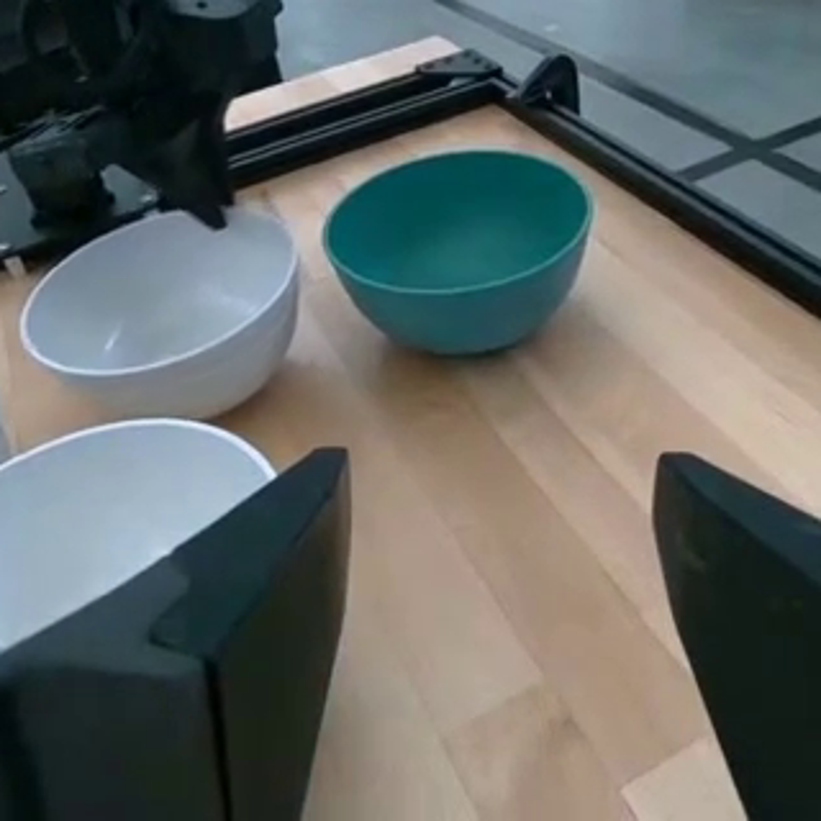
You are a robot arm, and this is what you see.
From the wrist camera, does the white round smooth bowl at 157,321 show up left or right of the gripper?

left

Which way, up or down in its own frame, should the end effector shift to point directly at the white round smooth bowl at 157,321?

down

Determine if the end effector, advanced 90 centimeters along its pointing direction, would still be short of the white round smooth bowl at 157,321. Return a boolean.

false

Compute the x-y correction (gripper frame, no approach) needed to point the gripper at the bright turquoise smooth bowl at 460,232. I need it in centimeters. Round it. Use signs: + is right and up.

[1, -6]

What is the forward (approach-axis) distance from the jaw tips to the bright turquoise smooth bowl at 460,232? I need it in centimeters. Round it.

43

